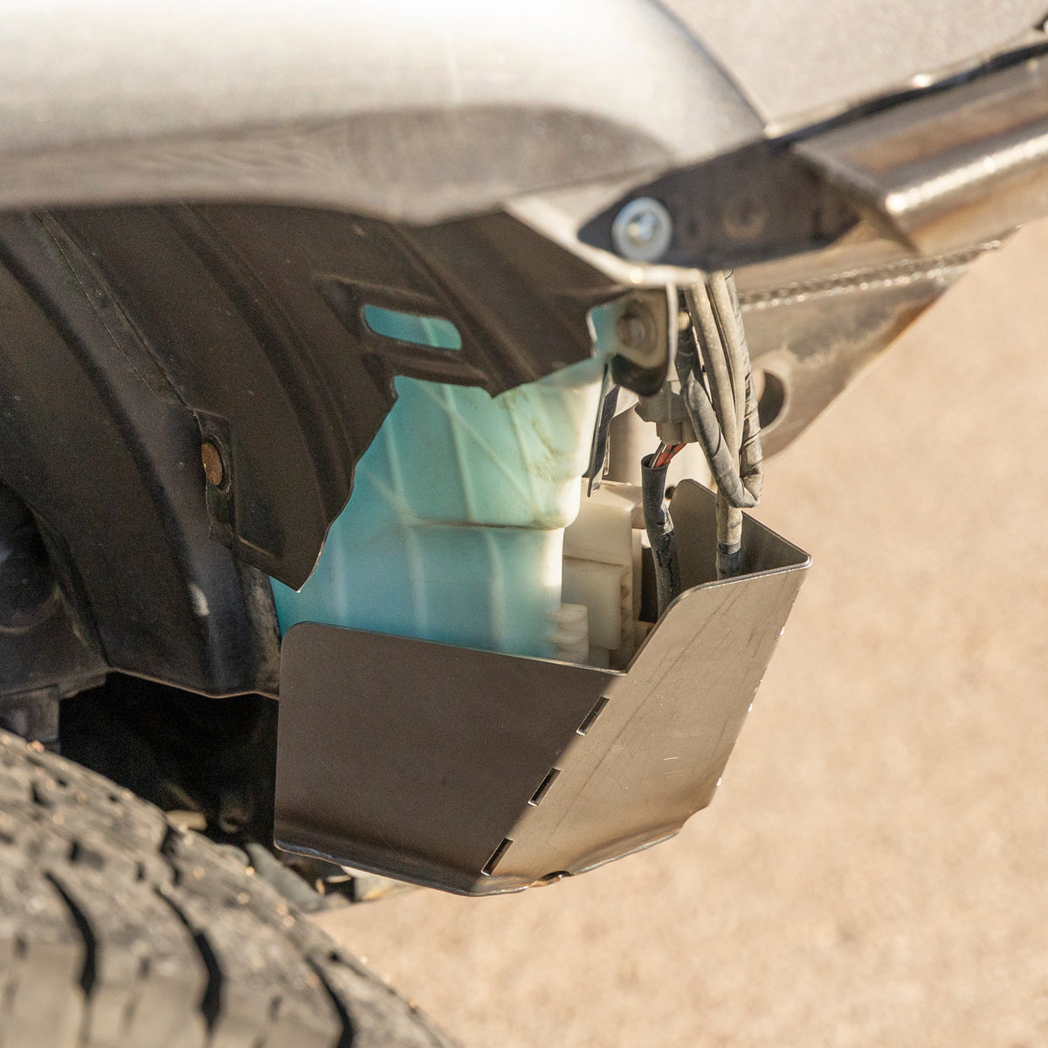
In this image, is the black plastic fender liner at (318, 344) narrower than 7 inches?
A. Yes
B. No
B
